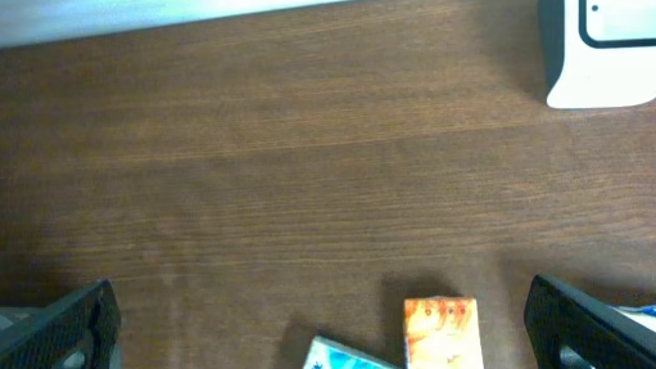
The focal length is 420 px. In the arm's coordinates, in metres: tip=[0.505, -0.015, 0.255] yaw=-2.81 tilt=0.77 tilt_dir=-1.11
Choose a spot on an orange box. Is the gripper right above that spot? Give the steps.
Orange box: at (444, 356)
Spot straight below the gripper: (359, 290)
Offset right in the picture ≈ 0.062 m
Offset up in the picture ≈ -0.045 m
Picture right, in the arm's axes = (cos(yaw), sin(yaw)) = (cos(-2.81), sin(-2.81)) = (-0.946, -0.326)
Picture up, in the arm's axes = (-sin(yaw), cos(yaw)) = (0.326, -0.946)
Move = offset right × picture right + offset up × picture up = 0.062 × (-0.946, -0.326) + (-0.045) × (0.326, -0.946) = (-0.073, 0.022) m
Goal = tip + move = (0.505, -0.015) + (-0.073, 0.022) = (0.432, 0.007) m
Distance to move = √((-0.073)² + 0.022²) = 0.076 m
Lined up (within 0.02 m)? 0.076 ≥ 0.02, so no
